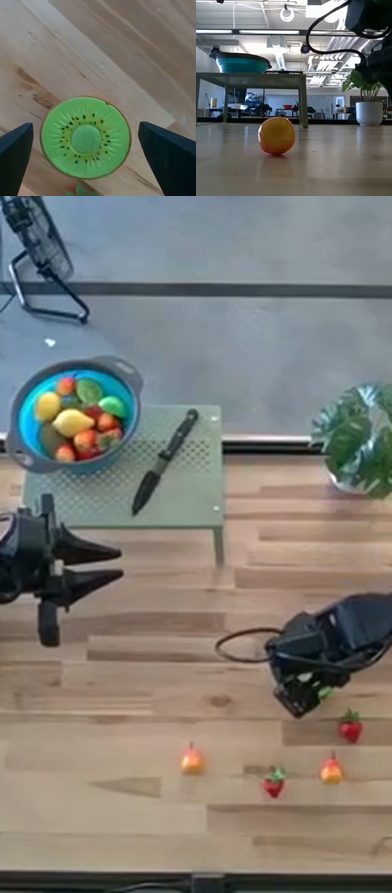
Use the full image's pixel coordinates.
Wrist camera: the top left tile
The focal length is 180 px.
the halved kiwi seen at column 85, row 138 width, estimated ... 4.9 centimeters.
